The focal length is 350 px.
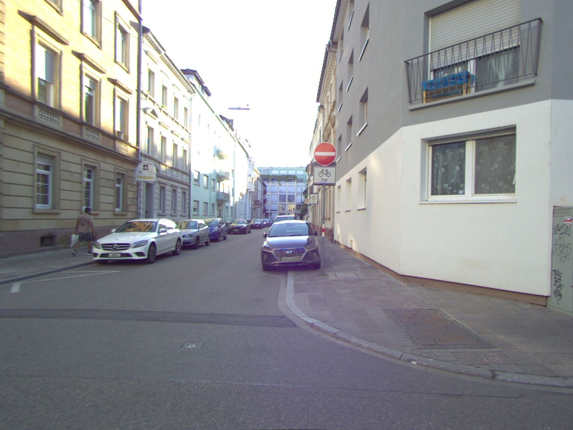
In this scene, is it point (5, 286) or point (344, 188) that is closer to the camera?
point (5, 286)

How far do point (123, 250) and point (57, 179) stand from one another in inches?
223

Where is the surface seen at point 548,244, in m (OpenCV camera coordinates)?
(4.44, 0.49, 5.90)

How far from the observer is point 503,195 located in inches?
260

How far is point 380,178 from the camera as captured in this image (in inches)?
371

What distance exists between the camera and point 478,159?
7.00 metres

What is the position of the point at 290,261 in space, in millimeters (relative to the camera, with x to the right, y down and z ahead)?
(124, 1248, 9759)

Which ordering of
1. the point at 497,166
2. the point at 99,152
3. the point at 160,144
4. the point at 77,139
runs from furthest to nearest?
the point at 160,144
the point at 99,152
the point at 77,139
the point at 497,166

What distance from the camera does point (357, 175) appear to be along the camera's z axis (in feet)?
43.6

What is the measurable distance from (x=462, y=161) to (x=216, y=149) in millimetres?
38281

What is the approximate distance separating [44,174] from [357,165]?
39.7 feet

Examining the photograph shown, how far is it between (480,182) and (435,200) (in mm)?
902

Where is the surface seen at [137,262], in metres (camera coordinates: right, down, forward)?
(-4.72, 1.46, 11.23)

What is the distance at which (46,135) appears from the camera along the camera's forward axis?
13607mm

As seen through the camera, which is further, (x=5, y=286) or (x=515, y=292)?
(x=5, y=286)

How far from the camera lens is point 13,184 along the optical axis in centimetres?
1203

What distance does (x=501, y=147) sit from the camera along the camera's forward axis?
22.1ft

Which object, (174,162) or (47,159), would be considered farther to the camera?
(174,162)

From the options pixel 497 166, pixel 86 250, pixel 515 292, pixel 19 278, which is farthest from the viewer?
pixel 86 250

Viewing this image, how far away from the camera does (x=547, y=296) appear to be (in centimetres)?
583

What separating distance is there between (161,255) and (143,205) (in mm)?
10961

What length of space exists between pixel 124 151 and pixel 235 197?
37.2 metres

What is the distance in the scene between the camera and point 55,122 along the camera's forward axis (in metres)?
14.1
